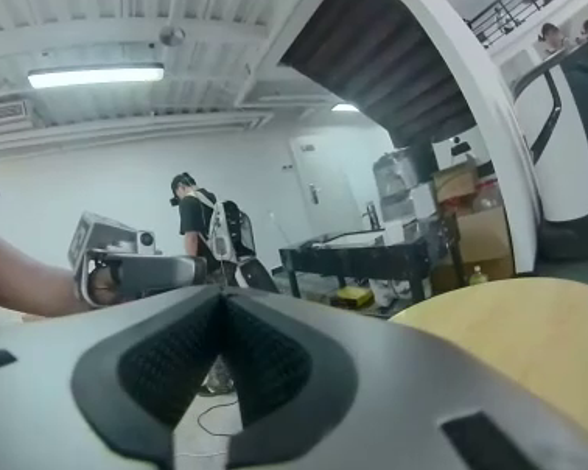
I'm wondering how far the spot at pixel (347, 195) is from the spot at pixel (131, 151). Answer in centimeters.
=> Approximately 356 cm
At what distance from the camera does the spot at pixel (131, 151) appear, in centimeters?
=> Approximately 235 cm
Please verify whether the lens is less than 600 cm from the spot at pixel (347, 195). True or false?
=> True
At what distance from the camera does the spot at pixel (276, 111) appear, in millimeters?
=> Approximately 3446 mm
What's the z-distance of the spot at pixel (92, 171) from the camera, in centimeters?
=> Approximately 208 cm
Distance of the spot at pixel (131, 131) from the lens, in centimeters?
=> Approximately 211 cm
